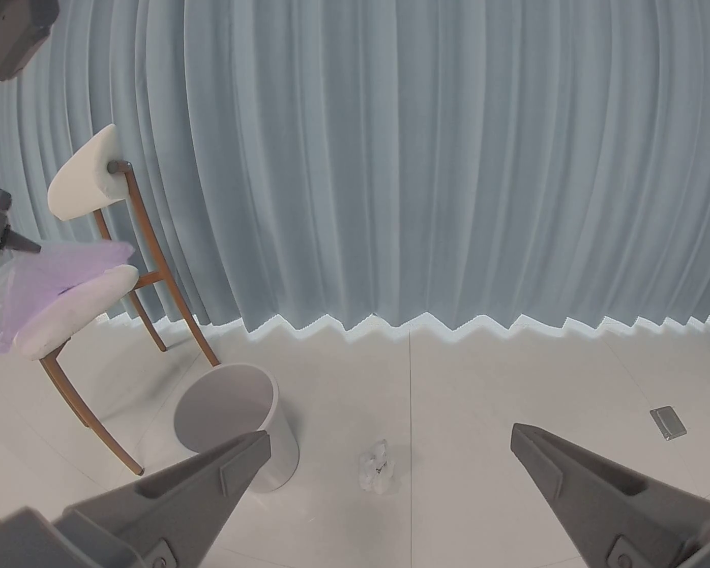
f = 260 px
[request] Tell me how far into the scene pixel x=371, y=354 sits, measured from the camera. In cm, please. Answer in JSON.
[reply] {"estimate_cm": 86}
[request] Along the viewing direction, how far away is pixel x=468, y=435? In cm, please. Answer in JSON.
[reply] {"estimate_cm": 55}
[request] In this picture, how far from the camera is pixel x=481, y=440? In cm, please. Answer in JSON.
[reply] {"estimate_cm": 53}
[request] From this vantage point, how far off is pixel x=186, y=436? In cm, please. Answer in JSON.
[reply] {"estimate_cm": 43}
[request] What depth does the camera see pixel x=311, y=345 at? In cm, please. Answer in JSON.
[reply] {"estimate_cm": 94}
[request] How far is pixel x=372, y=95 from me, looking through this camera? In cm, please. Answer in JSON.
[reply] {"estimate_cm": 63}
